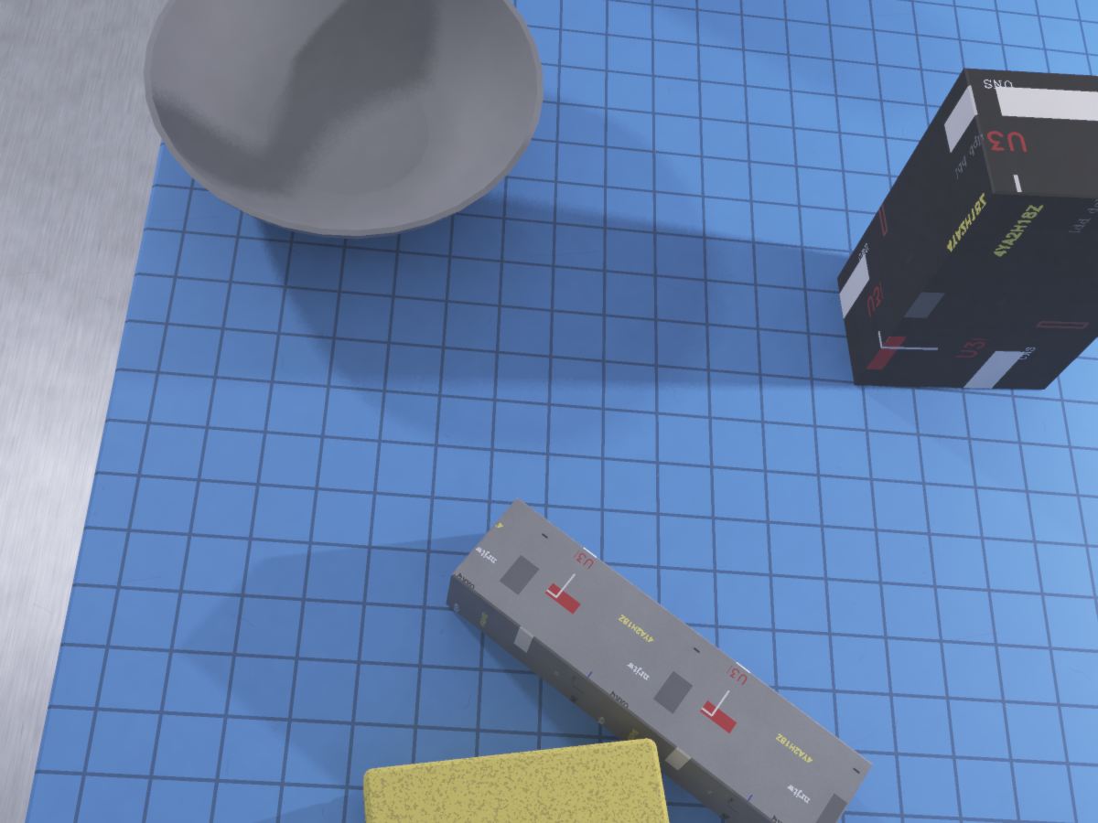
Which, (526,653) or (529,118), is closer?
(526,653)

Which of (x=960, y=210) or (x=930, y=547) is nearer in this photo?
(x=960, y=210)

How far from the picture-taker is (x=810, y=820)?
49.1 cm

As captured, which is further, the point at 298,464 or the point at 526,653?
the point at 298,464

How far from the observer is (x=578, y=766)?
0.488 metres

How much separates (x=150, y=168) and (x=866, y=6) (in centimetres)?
107.4

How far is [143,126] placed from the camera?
160.5cm

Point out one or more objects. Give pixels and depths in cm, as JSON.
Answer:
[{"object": "bowl", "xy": [344, 106], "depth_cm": 65.3}]

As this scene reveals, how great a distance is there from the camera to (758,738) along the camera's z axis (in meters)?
0.502

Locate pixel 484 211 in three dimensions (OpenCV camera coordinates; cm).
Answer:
(-3.2, -9.8, 64.1)

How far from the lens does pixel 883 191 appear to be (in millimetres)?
678

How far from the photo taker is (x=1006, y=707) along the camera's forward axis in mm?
561

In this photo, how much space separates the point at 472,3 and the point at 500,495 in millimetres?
253

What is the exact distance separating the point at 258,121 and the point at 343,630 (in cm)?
26.1

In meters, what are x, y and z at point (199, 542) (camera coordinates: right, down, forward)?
(-0.146, 0.055, 0.548)

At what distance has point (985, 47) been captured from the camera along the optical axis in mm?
733

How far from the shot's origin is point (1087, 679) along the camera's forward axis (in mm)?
571

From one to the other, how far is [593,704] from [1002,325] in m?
0.245
